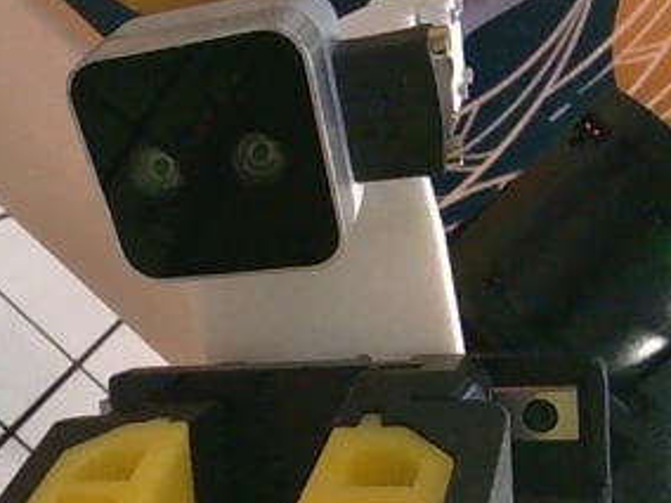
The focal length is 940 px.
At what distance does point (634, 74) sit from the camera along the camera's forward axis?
0.644 meters

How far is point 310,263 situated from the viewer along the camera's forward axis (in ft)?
0.541

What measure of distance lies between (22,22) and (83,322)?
23.3 cm

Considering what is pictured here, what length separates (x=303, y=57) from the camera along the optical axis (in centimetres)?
14.9

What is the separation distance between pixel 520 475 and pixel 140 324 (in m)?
0.552

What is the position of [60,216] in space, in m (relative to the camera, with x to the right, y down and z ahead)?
(-0.202, -0.027, 0.678)

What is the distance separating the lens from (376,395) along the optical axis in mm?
149

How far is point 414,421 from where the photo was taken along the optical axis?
140mm

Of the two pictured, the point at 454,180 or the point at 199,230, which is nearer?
the point at 199,230

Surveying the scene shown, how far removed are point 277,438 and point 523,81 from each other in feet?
1.703

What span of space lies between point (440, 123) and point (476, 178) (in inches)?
20.08

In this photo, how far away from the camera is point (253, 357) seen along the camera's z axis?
0.180 metres

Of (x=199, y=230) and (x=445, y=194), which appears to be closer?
(x=199, y=230)

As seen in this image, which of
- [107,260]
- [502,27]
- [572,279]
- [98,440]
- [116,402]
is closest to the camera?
[98,440]

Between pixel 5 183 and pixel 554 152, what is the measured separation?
1.714 ft

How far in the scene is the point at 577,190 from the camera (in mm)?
229

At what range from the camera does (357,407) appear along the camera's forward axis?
147 millimetres

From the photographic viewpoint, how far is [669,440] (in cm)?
24.8

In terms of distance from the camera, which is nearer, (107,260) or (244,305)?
(244,305)

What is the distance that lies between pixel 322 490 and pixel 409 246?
5.5 centimetres

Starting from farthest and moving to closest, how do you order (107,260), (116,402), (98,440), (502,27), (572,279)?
1. (107,260)
2. (502,27)
3. (572,279)
4. (116,402)
5. (98,440)

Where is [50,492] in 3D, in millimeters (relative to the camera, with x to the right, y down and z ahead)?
(-42, 36, 133)

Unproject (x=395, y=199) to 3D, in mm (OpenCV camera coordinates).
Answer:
(10, -8, 164)
